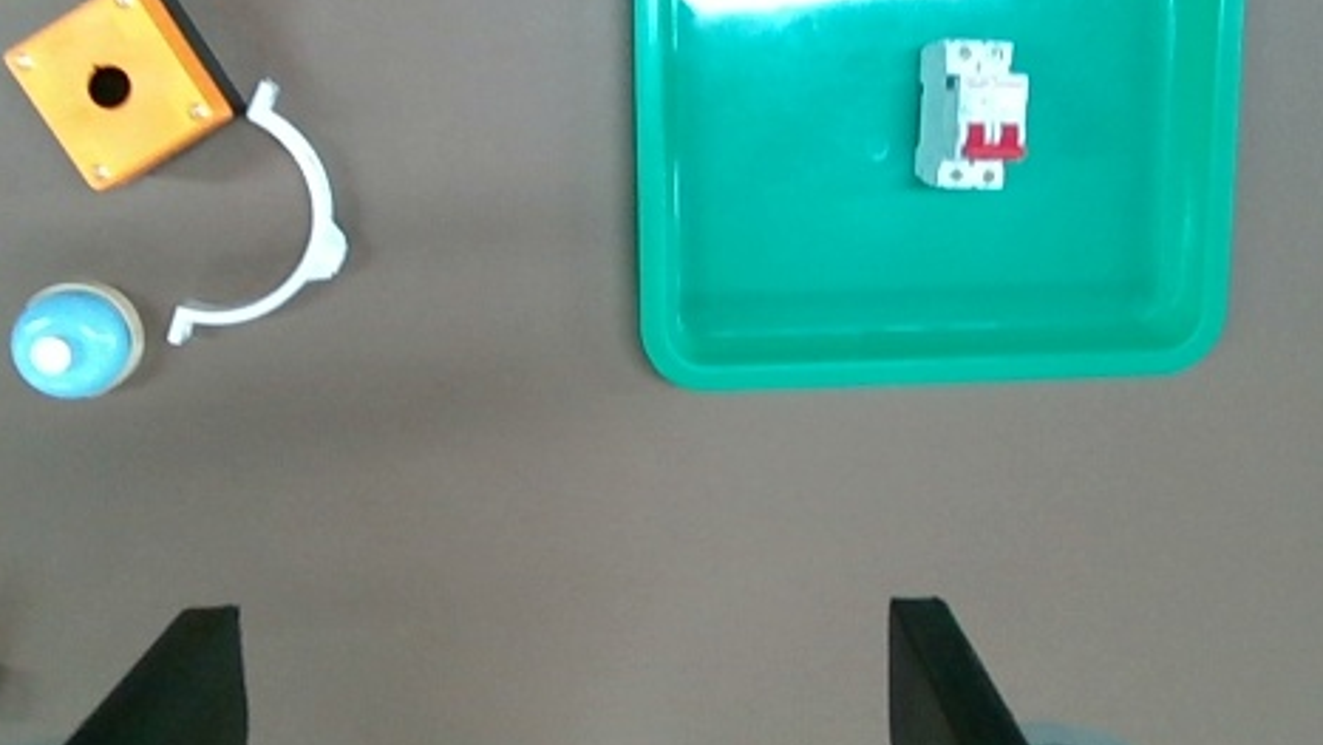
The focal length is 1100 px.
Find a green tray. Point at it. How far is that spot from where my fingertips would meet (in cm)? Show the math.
Where the fingertips would meet: pixel (566, 621), depth: about 16.4 cm
Green tray: pixel (797, 259), depth: about 62.7 cm
Forward = object depth - fingertip depth = 62.7 - 16.4 = 46.3 cm
Right of the fingertips: about 10.2 cm
Down from the fingertips: about -3.9 cm
Distance = sqrt(forward^2 + right^2 + down^2) = sqrt(46.3^2 + 10.2^2 + (-3.9)^2) = 47.6 cm
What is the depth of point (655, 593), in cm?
65.1
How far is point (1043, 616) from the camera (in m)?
0.665
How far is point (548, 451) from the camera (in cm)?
63.5
